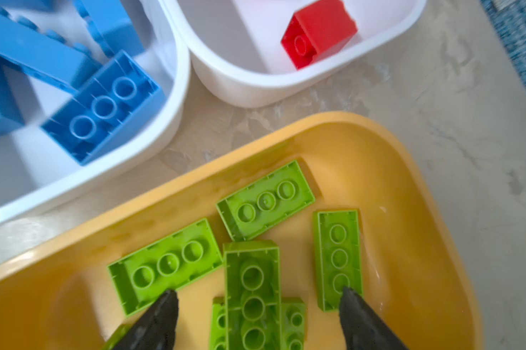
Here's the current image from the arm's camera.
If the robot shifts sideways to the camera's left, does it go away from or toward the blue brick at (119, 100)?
toward
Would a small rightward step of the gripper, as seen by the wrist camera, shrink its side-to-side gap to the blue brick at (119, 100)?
no
